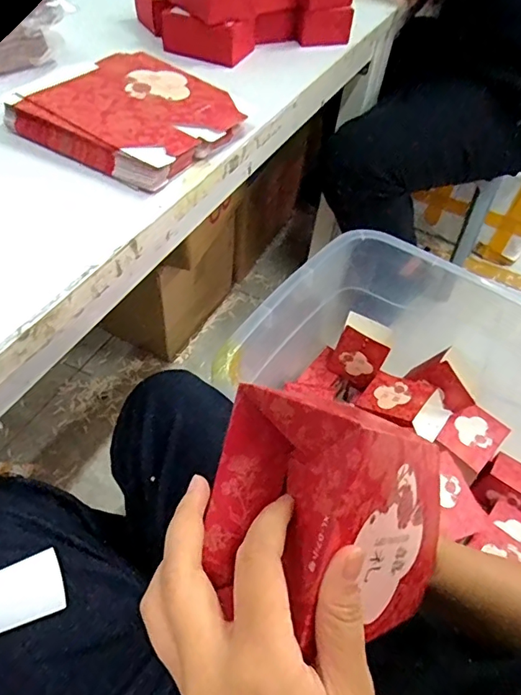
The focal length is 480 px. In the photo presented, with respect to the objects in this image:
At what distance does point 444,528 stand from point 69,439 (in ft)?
2.534

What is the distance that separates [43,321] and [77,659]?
25.8 centimetres

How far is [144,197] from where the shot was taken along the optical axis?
44.5cm

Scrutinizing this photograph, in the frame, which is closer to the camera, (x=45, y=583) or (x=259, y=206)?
(x=45, y=583)

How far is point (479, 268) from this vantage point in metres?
1.490

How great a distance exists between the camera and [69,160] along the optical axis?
47.0 centimetres

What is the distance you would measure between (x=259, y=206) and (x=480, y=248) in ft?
2.280

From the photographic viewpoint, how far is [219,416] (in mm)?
548

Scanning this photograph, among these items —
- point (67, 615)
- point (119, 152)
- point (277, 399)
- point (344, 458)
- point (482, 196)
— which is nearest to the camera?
point (344, 458)

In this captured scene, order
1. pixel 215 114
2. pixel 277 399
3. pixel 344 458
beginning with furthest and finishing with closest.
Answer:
pixel 215 114 > pixel 277 399 > pixel 344 458

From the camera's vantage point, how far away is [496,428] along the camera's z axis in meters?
0.924

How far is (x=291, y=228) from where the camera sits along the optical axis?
1562 mm

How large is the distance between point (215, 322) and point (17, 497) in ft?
2.737

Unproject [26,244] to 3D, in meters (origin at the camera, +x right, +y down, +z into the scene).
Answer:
(-0.195, -0.086, 0.401)

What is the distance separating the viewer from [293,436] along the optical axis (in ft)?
0.706

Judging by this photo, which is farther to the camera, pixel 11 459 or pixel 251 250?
pixel 251 250

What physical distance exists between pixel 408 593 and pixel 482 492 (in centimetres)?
78.7

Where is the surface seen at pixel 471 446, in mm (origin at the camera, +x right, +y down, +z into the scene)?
(396, 185, 910)

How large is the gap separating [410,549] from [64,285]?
0.299m

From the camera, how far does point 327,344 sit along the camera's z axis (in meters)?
1.081

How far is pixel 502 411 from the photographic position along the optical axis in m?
1.240

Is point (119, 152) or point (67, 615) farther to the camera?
point (119, 152)

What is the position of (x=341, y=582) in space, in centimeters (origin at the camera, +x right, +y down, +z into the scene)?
(3.1, 8.9, 18.3)
